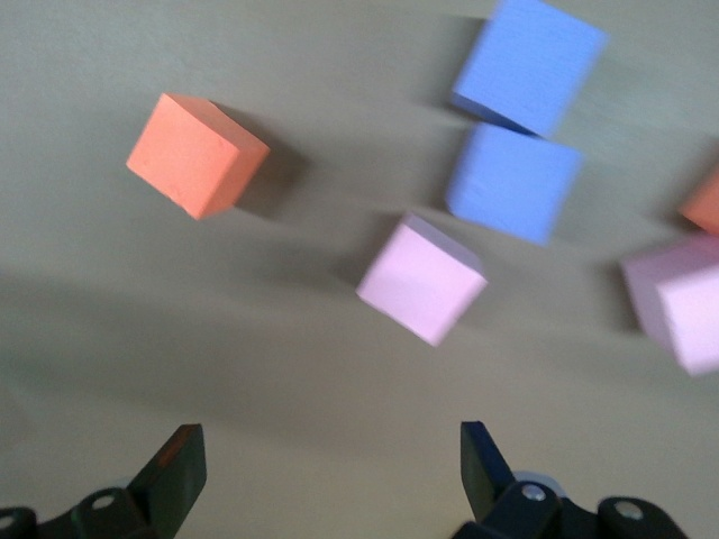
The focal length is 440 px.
Measuring how far the orange block at (193, 154) is from the pink block at (422, 281), with the tape's end hooked on the pink block at (422, 281), which way does the tape run across the photo: left or right?
left

To keep the orange block at (193, 154) from colliding with the blue block at (512, 179), which sideways direction in the image should it not be moved, right or left?
right

If you read the image row by row starting at the bottom edge, which of the pink block at (422, 281) or the blue block at (512, 179) comes up first?
the pink block

Rejecting the object shown lower in the frame, which of the pink block at (422, 281) or the blue block at (512, 179) would be chosen?
the blue block

